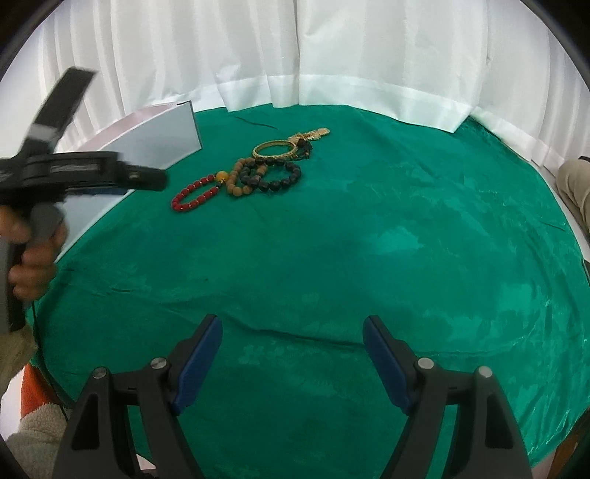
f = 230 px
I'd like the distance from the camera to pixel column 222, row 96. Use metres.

0.49

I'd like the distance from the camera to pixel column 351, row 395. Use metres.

0.12

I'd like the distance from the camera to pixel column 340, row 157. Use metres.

0.29

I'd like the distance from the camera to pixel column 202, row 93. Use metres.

0.53

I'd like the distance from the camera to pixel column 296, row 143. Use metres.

0.33

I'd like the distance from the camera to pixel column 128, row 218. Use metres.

0.25

